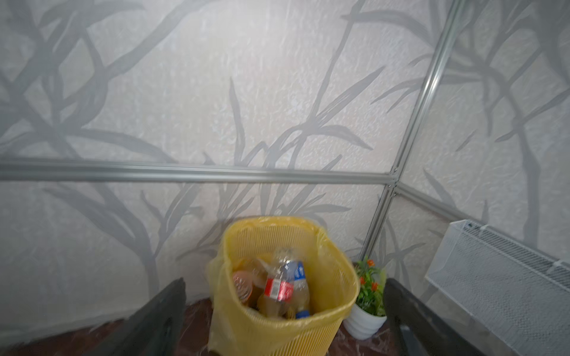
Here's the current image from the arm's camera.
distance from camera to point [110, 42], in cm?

35.2 cm

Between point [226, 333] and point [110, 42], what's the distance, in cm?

49.3 cm

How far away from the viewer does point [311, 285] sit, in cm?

50.8 cm

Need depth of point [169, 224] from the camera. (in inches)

20.3 in

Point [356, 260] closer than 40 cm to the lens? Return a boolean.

false

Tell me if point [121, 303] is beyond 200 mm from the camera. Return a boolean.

true

